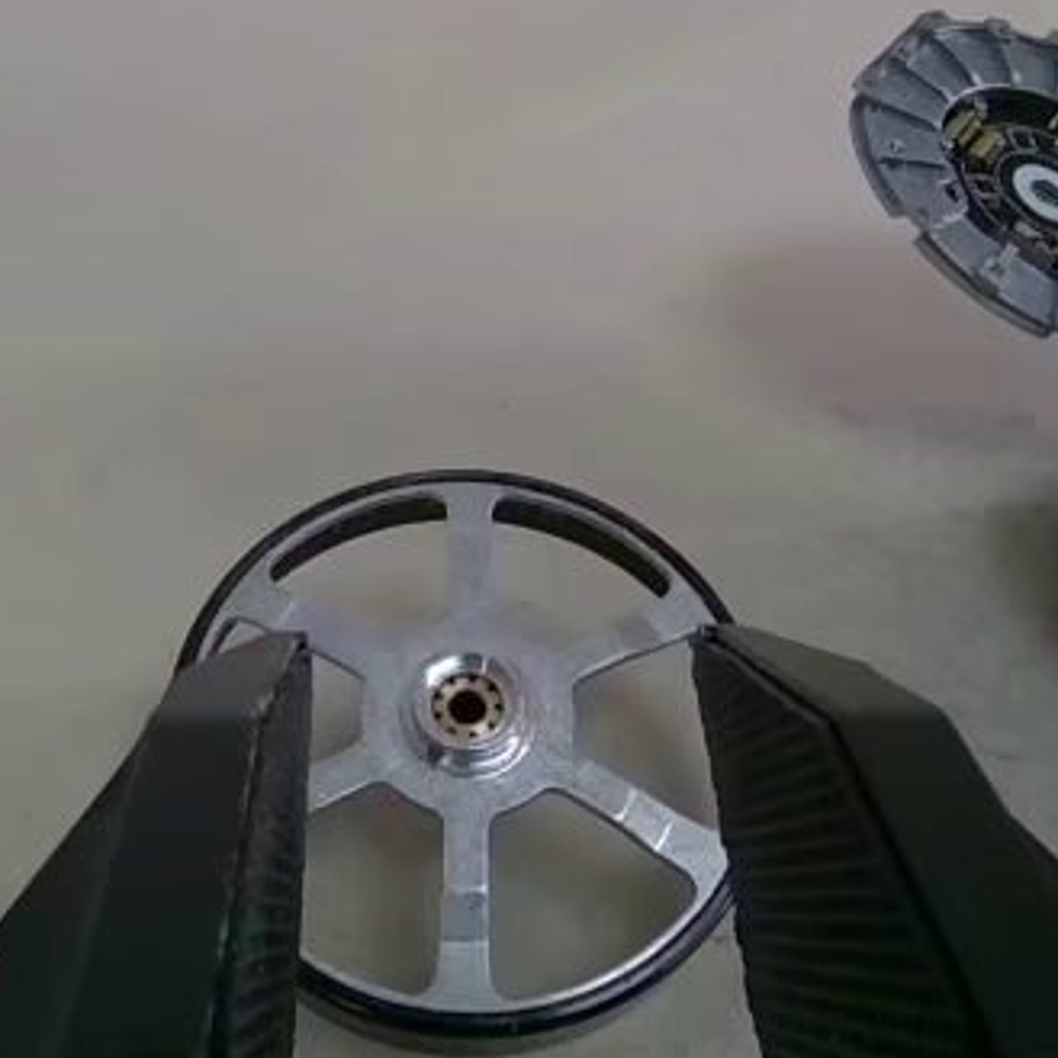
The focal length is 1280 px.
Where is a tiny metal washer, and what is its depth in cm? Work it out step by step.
Location: (464, 696)
Endpoints: (394, 480), (598, 1022)
Size in pixels = sqrt((598 - 394)**2 + (1022 - 480)**2) = 579 px
Real size ~ 8.0 cm
Depth = focal length * real size / size in pixels = 1280 * 8.0 / 579 = 17.7 cm
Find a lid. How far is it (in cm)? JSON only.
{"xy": [1056, 194], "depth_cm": 25.9}
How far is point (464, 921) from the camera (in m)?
0.167
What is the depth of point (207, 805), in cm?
7.3
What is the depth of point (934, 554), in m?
0.241
